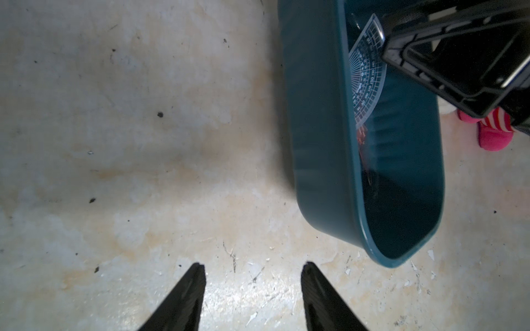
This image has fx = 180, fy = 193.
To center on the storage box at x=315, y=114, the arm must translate right.
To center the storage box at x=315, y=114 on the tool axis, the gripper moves 4.2 cm to the right and 6.0 cm up.
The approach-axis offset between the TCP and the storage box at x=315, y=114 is 6.8 cm.
